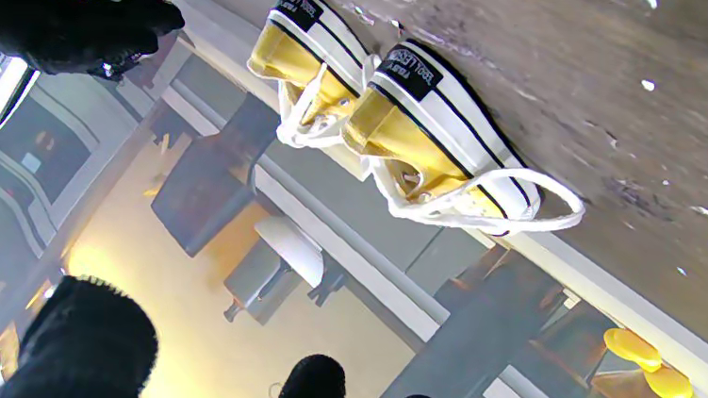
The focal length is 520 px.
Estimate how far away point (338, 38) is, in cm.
36.7
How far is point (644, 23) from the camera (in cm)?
13.7
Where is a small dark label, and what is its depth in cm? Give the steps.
Position in the image: (407, 69)
Opposite edges: (389, 54), (433, 90)
Size in pixels = √((433 − 389)² + (90 − 54)²) = 57 px
Real size ≈ 3.2 cm
Distance = focal length × real size ÷ size in pixels = 520 × 3.2 ÷ 57 = 29.2 cm
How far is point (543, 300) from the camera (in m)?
0.540
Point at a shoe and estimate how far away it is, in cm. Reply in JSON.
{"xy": [453, 175], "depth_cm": 31.3}
